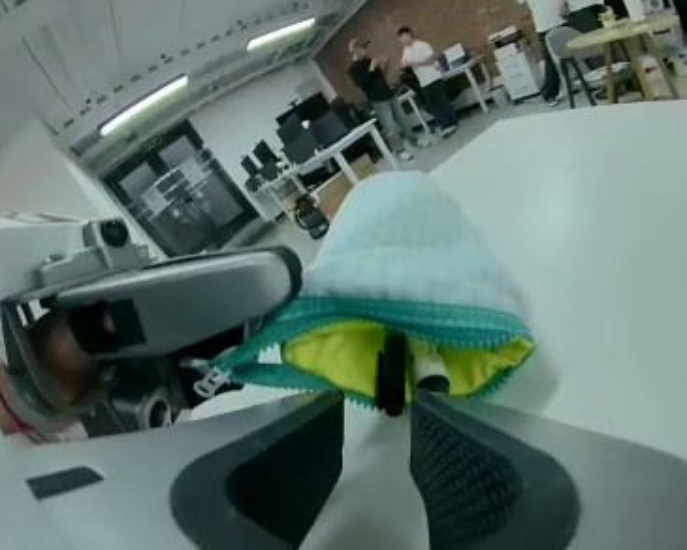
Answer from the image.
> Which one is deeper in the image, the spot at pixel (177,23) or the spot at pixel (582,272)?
The spot at pixel (177,23), I'd say.
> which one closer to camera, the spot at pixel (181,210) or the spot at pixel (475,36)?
The spot at pixel (475,36) sits closer.
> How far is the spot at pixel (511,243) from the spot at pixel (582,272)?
~6 centimetres
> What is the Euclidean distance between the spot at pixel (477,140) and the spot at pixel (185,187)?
It's about 560 centimetres.
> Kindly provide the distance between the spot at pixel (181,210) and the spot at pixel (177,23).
It comes to 322 centimetres.
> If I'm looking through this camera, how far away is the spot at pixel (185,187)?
Roughly 483 centimetres.
